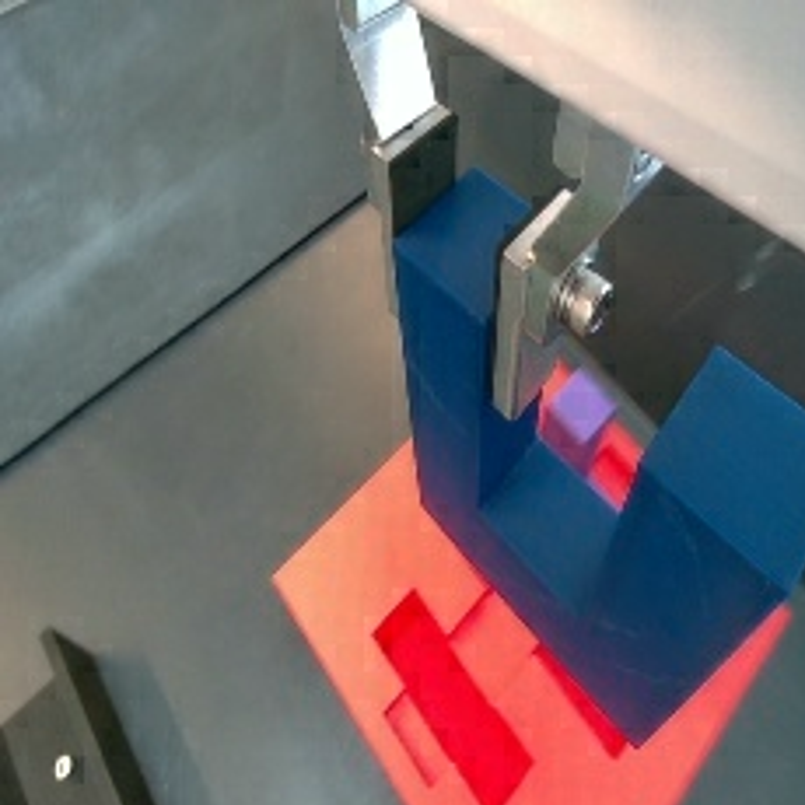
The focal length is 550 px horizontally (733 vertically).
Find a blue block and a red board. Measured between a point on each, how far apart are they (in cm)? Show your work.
Blue block: pixel (726, 509), depth ~ 10.0 cm
Red board: pixel (516, 782), depth ~ 31.5 cm
Difference in the image plane ~ 13.7 cm
Depth difference = 31.5 - 10.0 = 21.5 cm
Distance = sqrt(difference in the image plane**2 + depth difference**2) = sqrt(13.7**2 + 21.5**2) = 25.5 cm
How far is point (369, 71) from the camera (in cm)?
11.8
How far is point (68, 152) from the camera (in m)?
0.425
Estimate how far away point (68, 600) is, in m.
0.389
